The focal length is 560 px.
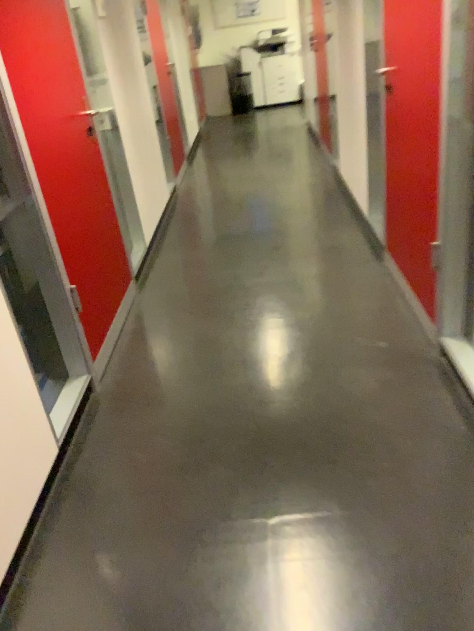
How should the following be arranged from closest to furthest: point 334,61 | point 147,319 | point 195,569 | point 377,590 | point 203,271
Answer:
point 377,590, point 195,569, point 147,319, point 203,271, point 334,61

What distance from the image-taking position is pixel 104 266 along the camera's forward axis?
2.71 m

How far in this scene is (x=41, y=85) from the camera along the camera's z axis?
2137 millimetres

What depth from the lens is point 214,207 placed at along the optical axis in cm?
464

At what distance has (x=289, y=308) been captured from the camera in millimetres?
2931

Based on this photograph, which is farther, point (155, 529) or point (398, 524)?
point (155, 529)

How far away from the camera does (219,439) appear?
211 centimetres

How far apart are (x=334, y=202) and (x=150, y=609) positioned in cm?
345

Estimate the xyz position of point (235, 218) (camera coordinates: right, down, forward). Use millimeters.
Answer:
(-9, -753, 4327)

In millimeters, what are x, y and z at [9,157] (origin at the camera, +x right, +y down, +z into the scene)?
(-807, -562, 1972)

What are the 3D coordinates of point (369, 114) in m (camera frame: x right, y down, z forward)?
(0.83, -1.27, 3.51)

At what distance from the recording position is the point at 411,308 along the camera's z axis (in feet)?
9.02

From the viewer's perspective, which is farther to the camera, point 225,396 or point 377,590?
point 225,396

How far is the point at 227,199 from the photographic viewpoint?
4784 mm

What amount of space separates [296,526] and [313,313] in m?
1.33

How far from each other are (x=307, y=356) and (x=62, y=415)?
1.07 meters

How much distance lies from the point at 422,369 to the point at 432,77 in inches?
44.9

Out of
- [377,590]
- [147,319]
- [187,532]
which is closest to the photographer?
[377,590]

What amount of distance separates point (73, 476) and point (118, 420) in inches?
12.8

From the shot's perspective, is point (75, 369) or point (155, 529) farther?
point (75, 369)

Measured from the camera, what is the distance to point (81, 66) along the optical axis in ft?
8.71

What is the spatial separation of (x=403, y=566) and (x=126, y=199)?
100 inches

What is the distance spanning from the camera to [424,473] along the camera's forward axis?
181cm
